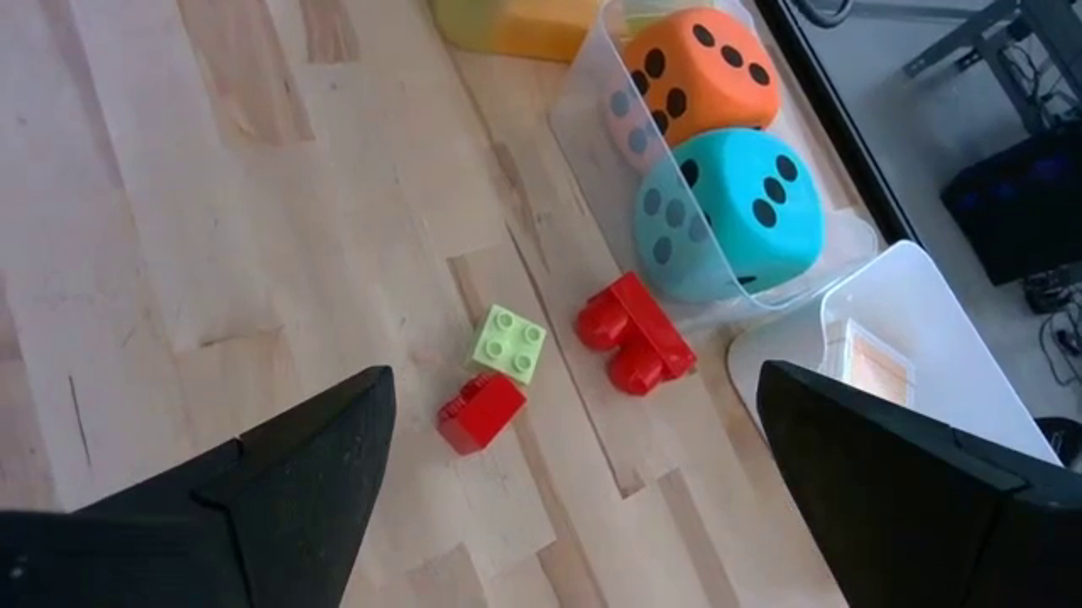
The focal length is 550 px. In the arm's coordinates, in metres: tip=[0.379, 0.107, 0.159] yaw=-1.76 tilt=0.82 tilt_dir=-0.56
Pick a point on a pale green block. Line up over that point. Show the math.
Pale green block: pixel (509, 340)
Spot straight below the gripper: (429, 471)
Gap right in the image ≈ 0.032 m
Gap up in the image ≈ 0.064 m
Image right, in the arm's axes = (cos(yaw), sin(yaw)) = (cos(-1.76), sin(-1.76)) = (-0.188, -0.982)
Image up, in the arm's axes = (-sin(yaw), cos(yaw)) = (0.982, -0.188)
Move = gap right · image right + gap up · image up = 0.032 · (-0.188, -0.982) + 0.064 · (0.982, -0.188) = (0.057, -0.043) m
Goal = tip + move = (0.379, 0.107) + (0.057, -0.043) = (0.436, 0.064) m
Distance to move = √(0.057² + (-0.043)²) = 0.071 m
Lined up before moving (within 0.02 m)? 0.071 ≥ 0.02, so no
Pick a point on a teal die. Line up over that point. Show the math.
Teal die: pixel (731, 195)
Spot straight below the gripper: (429, 471)
Gap right in the image ≈ 0.132 m
Gap up in the image ≈ 0.138 m
Image right, in the arm's axes = (cos(yaw), sin(yaw)) = (cos(-1.76), sin(-1.76)) = (-0.188, -0.982)
Image up, in the arm's axes = (-sin(yaw), cos(yaw)) = (0.982, -0.188)
Move = gap right · image right + gap up · image up = 0.132 · (-0.188, -0.982) + 0.138 · (0.982, -0.188) = (0.111, -0.156) m
Goal = tip + move = (0.379, 0.107) + (0.111, -0.156) = (0.490, -0.049) m
Distance to move = √(0.111² + (-0.156)²) = 0.191 m
Lined up before moving (within 0.02 m)? 0.191 ≥ 0.02, so no
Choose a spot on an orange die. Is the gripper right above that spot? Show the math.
Orange die: pixel (697, 73)
Spot straight below the gripper: (429, 471)
Gap right in the image ≈ 0.120 m
Gap up in the image ≈ 0.217 m
Image right, in the arm's axes = (cos(yaw), sin(yaw)) = (cos(-1.76), sin(-1.76)) = (-0.188, -0.982)
Image up, in the arm's axes = (-sin(yaw), cos(yaw)) = (0.982, -0.188)
Move = gap right · image right + gap up · image up = 0.120 · (-0.188, -0.982) + 0.217 · (0.982, -0.188) = (0.191, -0.159) m
Goal = tip + move = (0.379, 0.107) + (0.191, -0.159) = (0.570, -0.052) m
Distance to move = √(0.191² + (-0.159)²) = 0.249 m
Lined up (within 0.02 m)? 0.249 ≥ 0.02, so no
